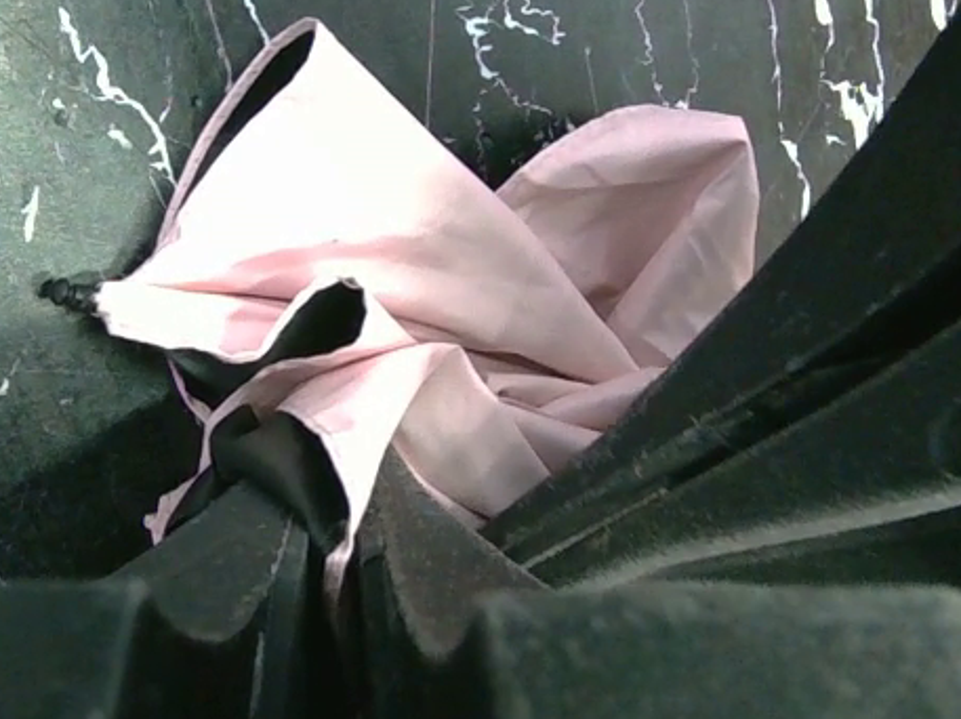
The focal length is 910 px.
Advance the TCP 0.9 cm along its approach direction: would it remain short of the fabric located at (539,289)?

yes

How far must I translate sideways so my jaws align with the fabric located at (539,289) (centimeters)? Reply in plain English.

Lining my fingers up with the fabric located at (539,289) takes a sideways move of 3.5 cm to the right.

